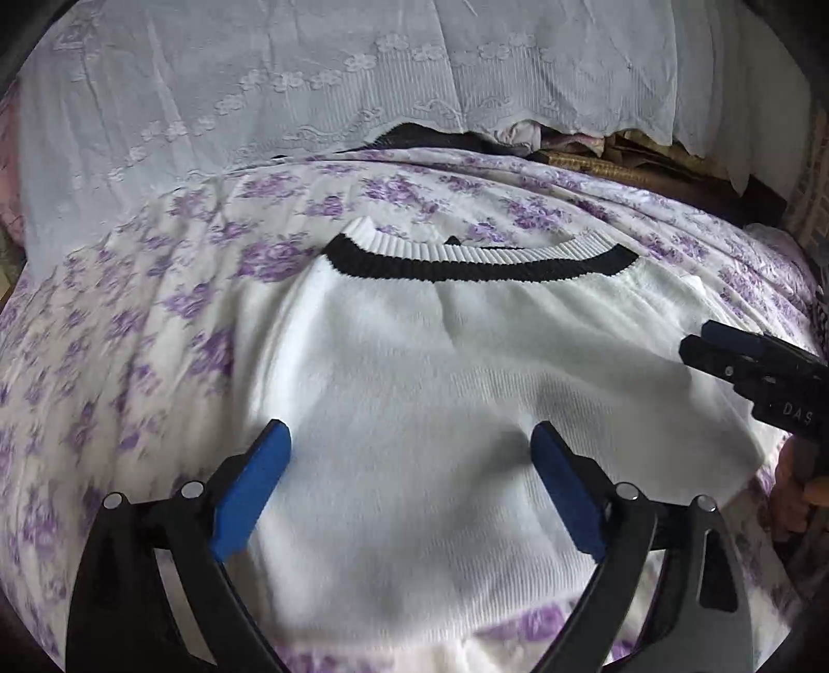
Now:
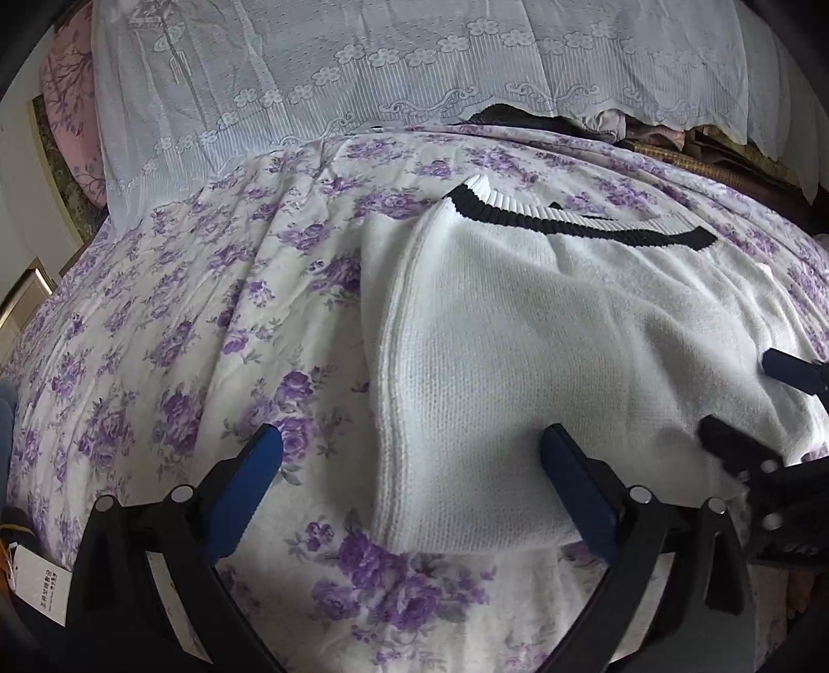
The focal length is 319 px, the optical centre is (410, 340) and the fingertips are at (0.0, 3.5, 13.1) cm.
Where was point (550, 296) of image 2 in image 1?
[421, 379]
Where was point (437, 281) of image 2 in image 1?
[300, 372]
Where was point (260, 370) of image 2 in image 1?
[153, 469]
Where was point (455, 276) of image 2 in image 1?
[321, 361]
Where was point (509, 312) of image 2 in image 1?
[372, 407]
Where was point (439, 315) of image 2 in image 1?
[302, 414]
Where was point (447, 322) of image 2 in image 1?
[310, 423]
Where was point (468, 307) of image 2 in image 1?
[331, 404]
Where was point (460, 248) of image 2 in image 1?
[333, 317]
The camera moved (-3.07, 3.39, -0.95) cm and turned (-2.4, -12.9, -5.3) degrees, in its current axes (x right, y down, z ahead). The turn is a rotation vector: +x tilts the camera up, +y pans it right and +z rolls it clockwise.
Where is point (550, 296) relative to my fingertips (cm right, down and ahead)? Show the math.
Match in image 1: (421, 379)
Lens distortion: small
Corrected for the turn = (421, 379) rotated by (2.4, 12.9, 5.3) degrees = (491, 371)
Shift in y = 371 - 296 = 75 px
Pixels from centre = 371 - 340 = 31 px
Depth = (focal length × move down - pixels from centre × move ahead) / shift = (319 × 3.39 - 31 × (-0.95)) / 75 = (1081.41 - (-29.45)) / 75 = 1110.86 / 75 = 14.8 cm
Right of the camera ≈ 7.0 cm
Down from the camera ≈ -2.2 cm
From the fingertips = (right, down, depth) - fingertips = (7.0, -2.2, 14.8) - (0.0, 3.5, 13.1) = (7.0, -5.7, 1.7) cm
Between the fingers? no
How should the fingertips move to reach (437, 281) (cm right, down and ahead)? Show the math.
Match in image 1: (300, 372)
Lens distortion: small
Corrected for the turn = (300, 372) rotated by (2.4, 12.9, 5.3) degrees = (374, 351)
Shift in y = 351 - 281 = 70 px
Pixels from centre = 351 - 340 = 11 px
Depth = (focal length × move down - pixels from centre × move ahead) / shift = (319 × 3.39 - 11 × (-0.95)) / 70 = (1081.41 - (-10.45)) / 70 = 1091.86 / 70 = 15.6 cm
Right of the camera = (x - centre x) × depth / focal length = (437 - 410) × 15.6 / 319 = 1.3 cm
Down from the camera = (y - centre y) × depth / focal length = (281 - 340) × 15.6 / 319 = -2.9 cm
From the fingertips = (right, down, depth) - fingertips = (1.3, -2.9, 15.6) - (0.0, 3.5, 13.1) = (1.3, -6.4, 2.5) cm
Between the fingers? no
